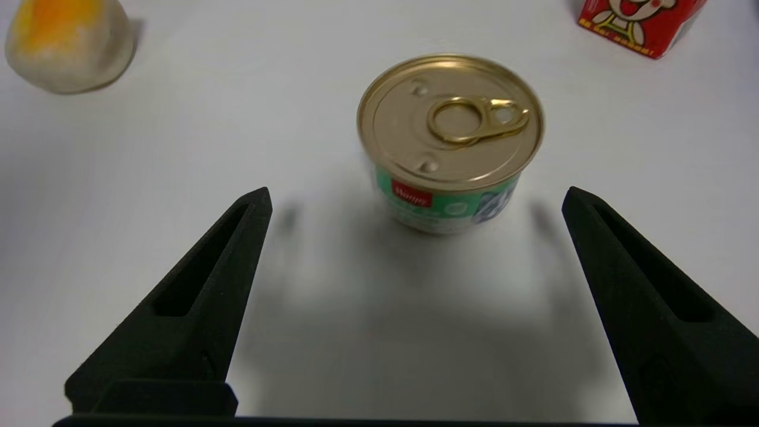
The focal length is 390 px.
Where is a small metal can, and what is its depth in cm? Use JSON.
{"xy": [452, 122], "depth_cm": 13.8}
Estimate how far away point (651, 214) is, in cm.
15.3
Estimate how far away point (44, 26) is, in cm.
18.9
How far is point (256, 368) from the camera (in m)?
0.132
